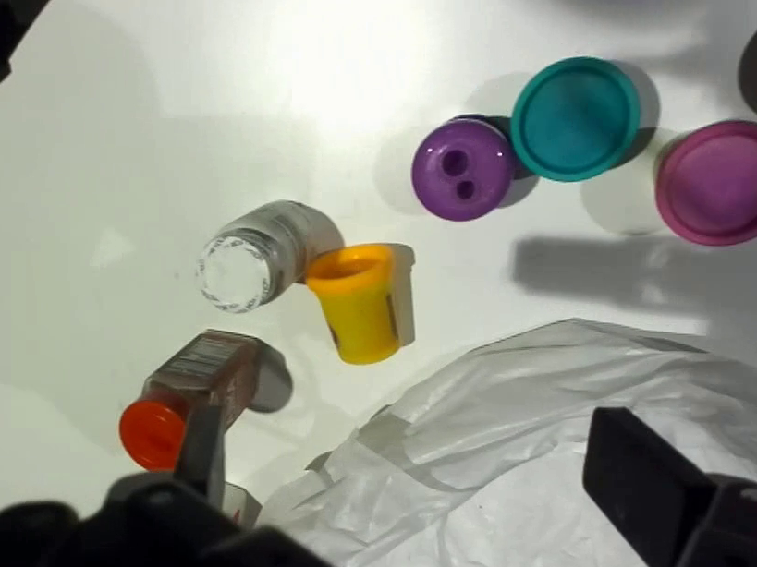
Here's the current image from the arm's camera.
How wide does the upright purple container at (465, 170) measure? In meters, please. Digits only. 0.046
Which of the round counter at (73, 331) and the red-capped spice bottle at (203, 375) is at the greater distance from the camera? round counter
